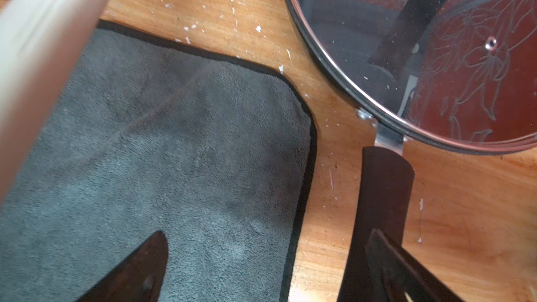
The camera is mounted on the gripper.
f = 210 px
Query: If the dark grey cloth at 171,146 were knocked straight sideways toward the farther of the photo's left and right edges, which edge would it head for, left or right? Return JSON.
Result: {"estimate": "right"}
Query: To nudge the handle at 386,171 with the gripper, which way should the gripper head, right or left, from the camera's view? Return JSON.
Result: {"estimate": "right"}
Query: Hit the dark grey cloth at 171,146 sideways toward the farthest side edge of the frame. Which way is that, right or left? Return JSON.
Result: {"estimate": "right"}
